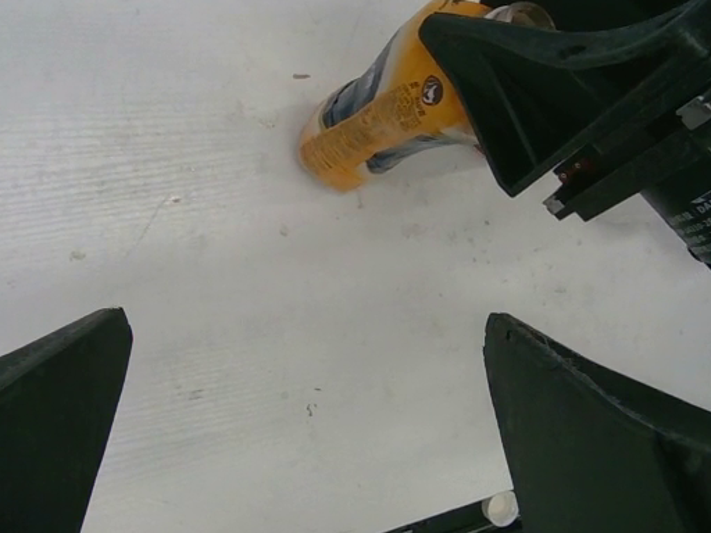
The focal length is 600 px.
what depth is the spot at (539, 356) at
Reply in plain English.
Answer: 11.4 centimeters.
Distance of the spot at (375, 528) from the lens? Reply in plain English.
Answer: That's 46.1 centimeters.
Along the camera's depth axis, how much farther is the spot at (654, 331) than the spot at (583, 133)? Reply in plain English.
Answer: Depth difference is 36.5 centimeters.
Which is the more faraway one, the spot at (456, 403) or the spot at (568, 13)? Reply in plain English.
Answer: Probably the spot at (456, 403).
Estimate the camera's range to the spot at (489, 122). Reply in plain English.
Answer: It's about 24.3 centimeters away.
